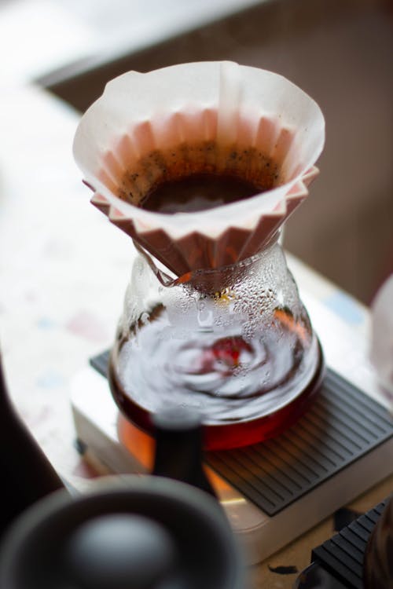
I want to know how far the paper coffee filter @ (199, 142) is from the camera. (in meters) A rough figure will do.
That's 0.66 meters.
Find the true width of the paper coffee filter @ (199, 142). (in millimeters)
It measures about 120 millimeters.
